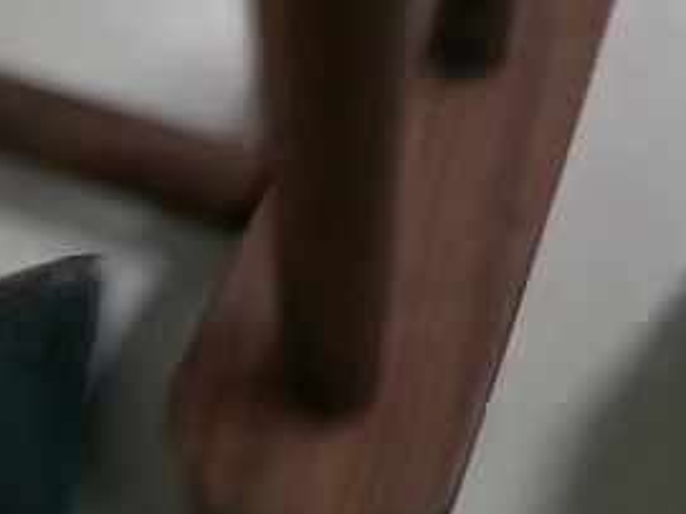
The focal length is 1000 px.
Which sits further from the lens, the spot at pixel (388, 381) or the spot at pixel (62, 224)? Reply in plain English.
Checking the spot at pixel (62, 224) against the spot at pixel (388, 381), the farther from the camera turns out to be the spot at pixel (62, 224).
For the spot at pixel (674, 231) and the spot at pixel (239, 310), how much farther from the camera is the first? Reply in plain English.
The offset in depth of the spot at pixel (674, 231) relative to the spot at pixel (239, 310) is 20 millimetres.
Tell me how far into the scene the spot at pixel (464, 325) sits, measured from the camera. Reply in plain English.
In camera coordinates, the spot at pixel (464, 325) has a depth of 86 millimetres.
